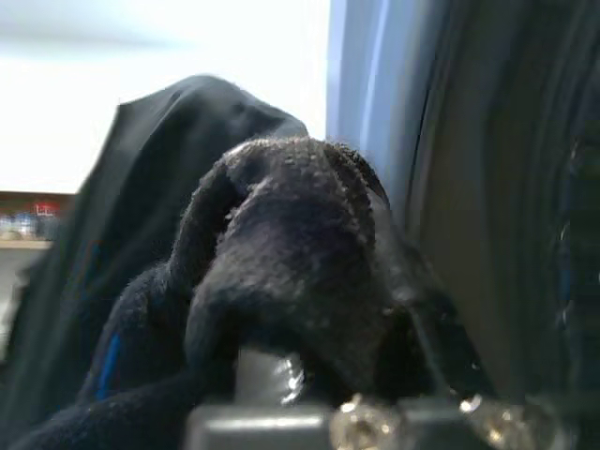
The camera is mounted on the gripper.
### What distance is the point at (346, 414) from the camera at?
Approximately 6.1 cm

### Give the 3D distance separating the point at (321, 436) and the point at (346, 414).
Approximately 0.6 cm

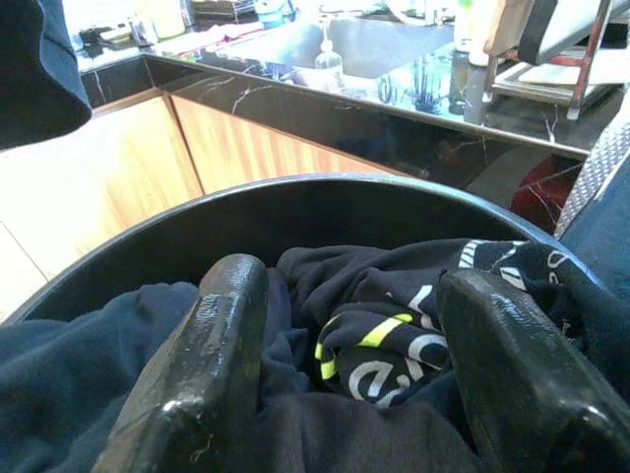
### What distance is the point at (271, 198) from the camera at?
Approximately 25.9 cm

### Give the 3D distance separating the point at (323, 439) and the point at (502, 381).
Approximately 5.1 cm

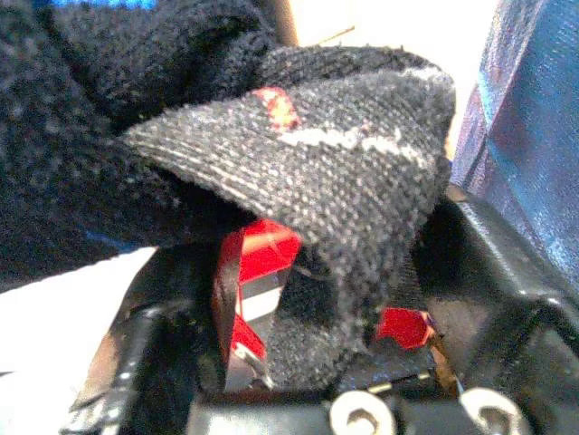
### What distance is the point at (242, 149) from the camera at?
Approximately 5.3 cm

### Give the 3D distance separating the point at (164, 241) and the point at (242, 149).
Approximately 2.0 cm

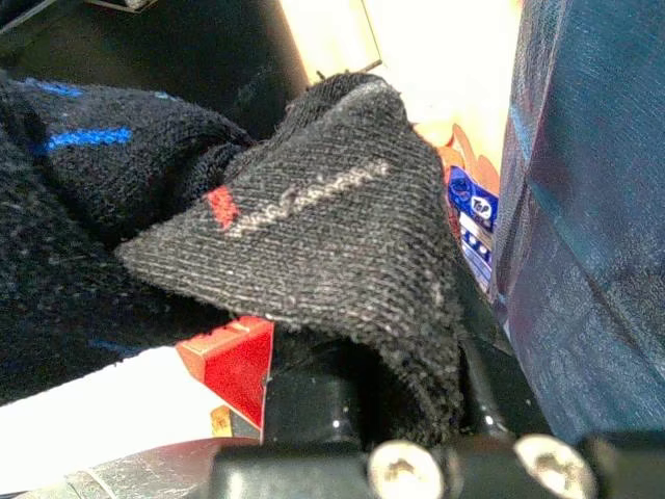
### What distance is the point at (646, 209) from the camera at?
Approximately 15.9 cm

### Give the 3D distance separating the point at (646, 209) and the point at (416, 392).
Approximately 14.9 cm

